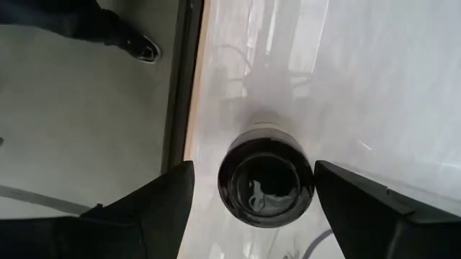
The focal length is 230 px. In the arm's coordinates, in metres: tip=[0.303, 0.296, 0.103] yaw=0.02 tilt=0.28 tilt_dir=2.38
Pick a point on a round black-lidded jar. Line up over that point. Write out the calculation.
Round black-lidded jar: pixel (264, 176)
Where the gripper would land: (257, 170)
Offset right in the image ~ 0.003 m
Offset up in the image ~ -0.001 m
Image right, in the arm's axes = (cos(yaw), sin(yaw)) = (cos(0.02), sin(0.02)) = (1.000, 0.020)
Image up, in the arm's axes = (-sin(yaw), cos(yaw)) = (-0.020, 1.000)
Move = offset right * image right + offset up * image up = 0.003 * (1.000, 0.020) + (-0.001) * (-0.020, 1.000) = (0.003, -0.001) m
Target = tip + move = (0.303, 0.296) + (0.003, -0.001) = (0.306, 0.295) m
Distance to move = sqrt(0.003**2 + (-0.001)**2) = 0.003 m
Lined up before the move (within 0.02 m)? 0.003 < 0.02, so yes
